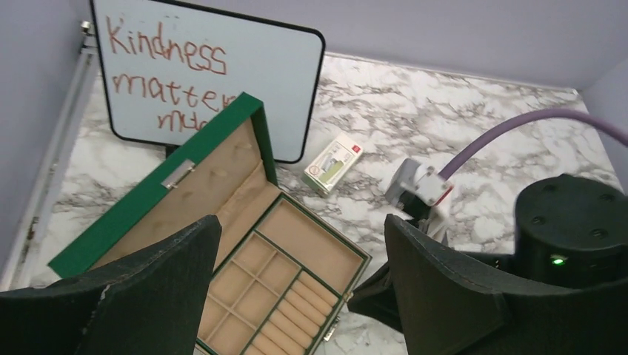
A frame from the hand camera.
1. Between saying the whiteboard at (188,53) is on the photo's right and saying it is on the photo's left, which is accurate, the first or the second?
The second
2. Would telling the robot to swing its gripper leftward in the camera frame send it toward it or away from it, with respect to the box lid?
Toward it
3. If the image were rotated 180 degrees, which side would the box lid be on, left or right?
Right
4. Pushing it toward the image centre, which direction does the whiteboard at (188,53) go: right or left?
Right
